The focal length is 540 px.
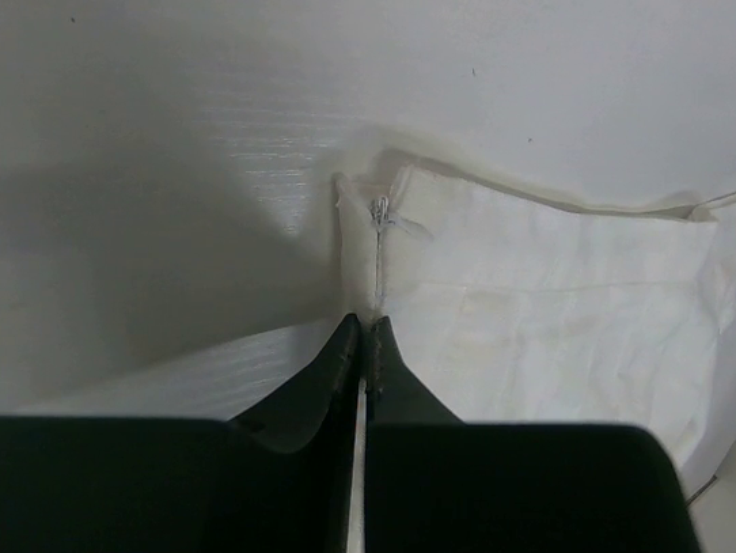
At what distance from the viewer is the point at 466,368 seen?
0.201 metres

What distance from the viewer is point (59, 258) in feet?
0.340

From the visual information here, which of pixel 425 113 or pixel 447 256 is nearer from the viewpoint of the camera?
pixel 425 113

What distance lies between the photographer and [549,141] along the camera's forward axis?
0.566 feet

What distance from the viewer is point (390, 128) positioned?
13.4 centimetres

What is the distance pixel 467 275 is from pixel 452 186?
0.122 ft

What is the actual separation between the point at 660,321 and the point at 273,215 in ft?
0.822

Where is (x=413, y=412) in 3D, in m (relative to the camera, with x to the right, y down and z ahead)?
(0.007, 0.021, 0.082)

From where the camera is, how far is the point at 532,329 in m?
0.216

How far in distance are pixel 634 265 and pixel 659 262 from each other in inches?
0.98

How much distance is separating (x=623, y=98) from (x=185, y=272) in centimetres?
16.1

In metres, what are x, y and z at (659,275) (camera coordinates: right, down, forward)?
(0.147, -0.001, 0.263)

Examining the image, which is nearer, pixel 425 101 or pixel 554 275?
pixel 425 101

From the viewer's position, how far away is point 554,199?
19.0 centimetres

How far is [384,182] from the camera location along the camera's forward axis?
0.140 meters

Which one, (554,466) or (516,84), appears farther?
(516,84)

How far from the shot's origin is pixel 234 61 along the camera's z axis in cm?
10.4

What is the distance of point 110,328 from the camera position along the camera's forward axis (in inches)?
4.58

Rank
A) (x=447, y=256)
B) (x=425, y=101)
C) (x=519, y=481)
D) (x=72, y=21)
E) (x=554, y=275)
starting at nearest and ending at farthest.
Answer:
1. (x=519, y=481)
2. (x=72, y=21)
3. (x=425, y=101)
4. (x=447, y=256)
5. (x=554, y=275)

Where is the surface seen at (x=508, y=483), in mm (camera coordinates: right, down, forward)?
(8, 12, 31)

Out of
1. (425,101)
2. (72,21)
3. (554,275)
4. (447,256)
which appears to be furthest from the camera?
(554,275)

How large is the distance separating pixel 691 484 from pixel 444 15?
2.688 feet

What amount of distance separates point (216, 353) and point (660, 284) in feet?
0.763
